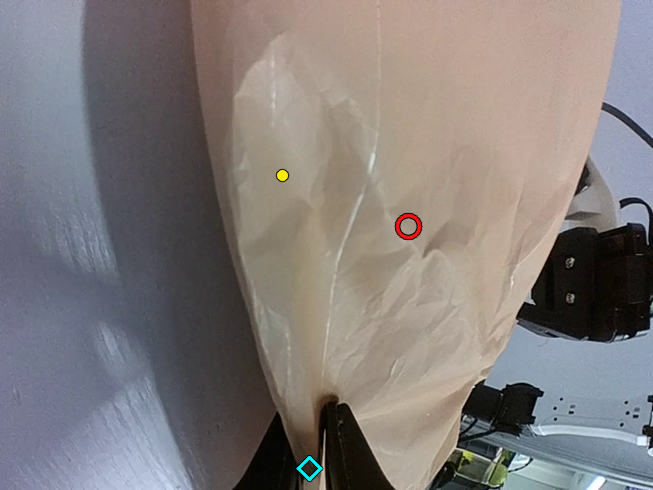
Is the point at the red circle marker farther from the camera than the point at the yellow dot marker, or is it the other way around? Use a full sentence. Comparing how far the point at the red circle marker and the point at the yellow dot marker are from the camera, the farther is the point at the red circle marker.
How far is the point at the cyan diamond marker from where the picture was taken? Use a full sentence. The point at the cyan diamond marker appears at a camera distance of 7.7 cm.
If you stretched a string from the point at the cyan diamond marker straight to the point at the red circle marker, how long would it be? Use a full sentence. The actual distance between the point at the cyan diamond marker and the point at the red circle marker is close to 8.5 cm.
